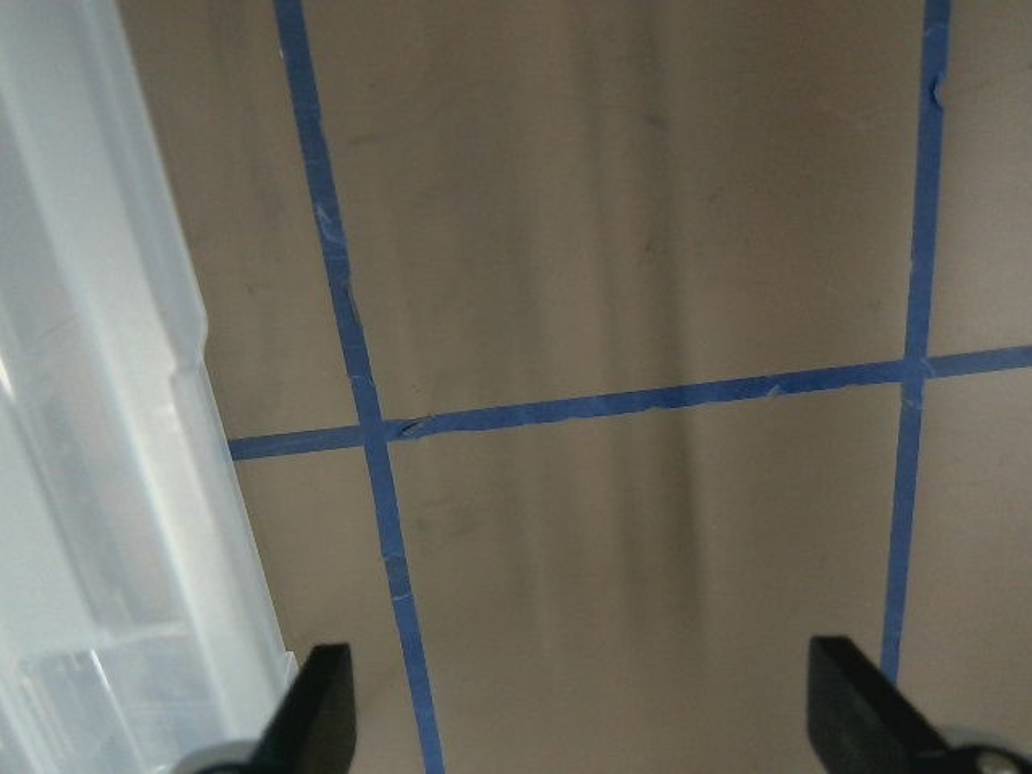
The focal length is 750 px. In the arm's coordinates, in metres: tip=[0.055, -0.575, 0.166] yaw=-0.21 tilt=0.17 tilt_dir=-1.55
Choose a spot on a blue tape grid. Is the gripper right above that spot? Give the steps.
Blue tape grid: pixel (345, 331)
Going straight down, the gripper lands at: (530, 410)
Gap right in the picture ≈ -0.076 m
Gap up in the picture ≈ 0.038 m
Picture right, in the arm's axes = (cos(yaw), sin(yaw)) = (cos(-0.21), sin(-0.21)) = (0.978, -0.208)
Picture up, in the arm's axes = (-sin(yaw), cos(yaw)) = (0.208, 0.978)
Move = gap right × picture right + gap up × picture up = -0.076 × (0.978, -0.208) + 0.038 × (0.208, 0.978) = (-0.066, 0.053) m
Goal = tip + move = (0.055, -0.575) + (-0.066, 0.053) = (-0.011, -0.522) m
Length of the move = √((-0.066)² + 0.053²) = 0.085 m
Lined up (within 0.02 m)? 0.085 ≥ 0.02, so no
